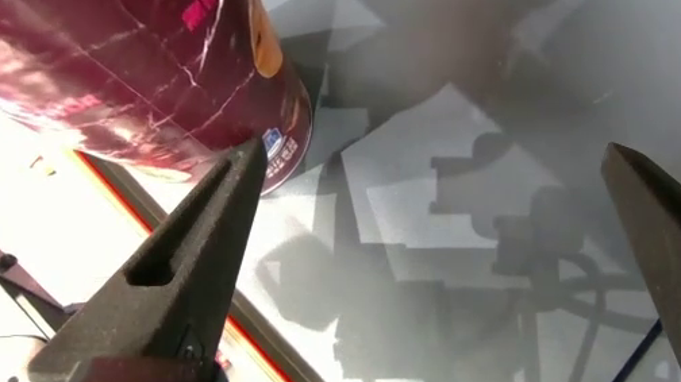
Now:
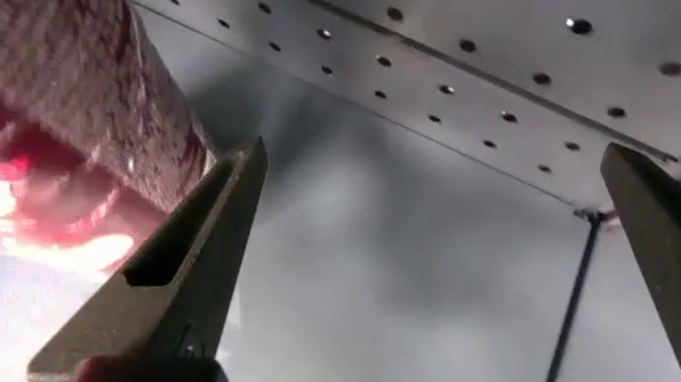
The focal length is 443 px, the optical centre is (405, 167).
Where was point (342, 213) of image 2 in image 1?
out of view
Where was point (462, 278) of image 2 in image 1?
out of view
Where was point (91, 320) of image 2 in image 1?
on the gripper
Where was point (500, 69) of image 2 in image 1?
out of view
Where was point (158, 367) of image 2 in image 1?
on the gripper
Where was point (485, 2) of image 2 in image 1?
out of view
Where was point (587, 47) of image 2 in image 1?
out of view
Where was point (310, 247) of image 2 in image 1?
out of view
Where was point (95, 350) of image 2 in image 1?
on the gripper
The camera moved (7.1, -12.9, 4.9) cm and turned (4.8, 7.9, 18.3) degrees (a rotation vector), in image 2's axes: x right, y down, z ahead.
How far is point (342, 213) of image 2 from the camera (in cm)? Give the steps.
Same point in image 1: out of view, so can't triangulate
Depth by eye: about 20.1 cm
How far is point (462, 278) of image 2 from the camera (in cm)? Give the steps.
Same point in image 1: out of view, so can't triangulate
Depth by eye: about 19.8 cm
